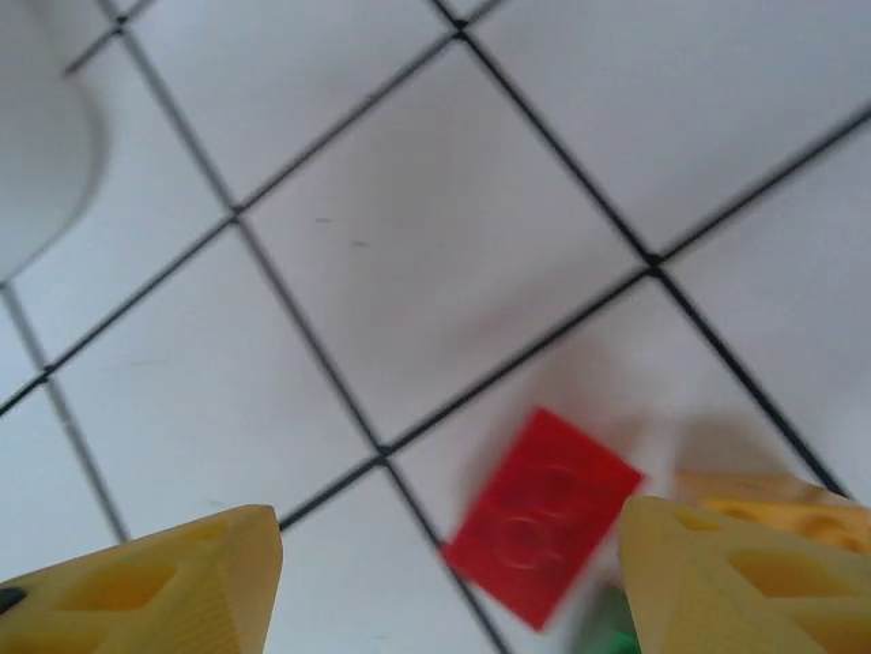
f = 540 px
Input: Which side of centre would the orange lego at [749, 488] appear on in a copy of this photo wrongly mirrored left-to-right twice, left or right? Format: JSON
Output: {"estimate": "right"}
Input: Suppose something hits the red lego at [545, 515] on the side opposite the orange lego at [749, 488]. Does the red lego at [545, 515] move right or left in the image? Format: JSON
Output: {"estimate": "right"}
Input: Turn the image a quarter turn anticlockwise: which of the red lego at [545, 515] or the green lego at [606, 634] is then nearer the left-hand edge? Format: JSON
Output: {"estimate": "the red lego"}
Input: If a loop walks image rows from top to bottom, which of the orange lego at [749, 488] or the green lego at [606, 634] does it hit first? Format: JSON
Output: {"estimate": "the orange lego"}
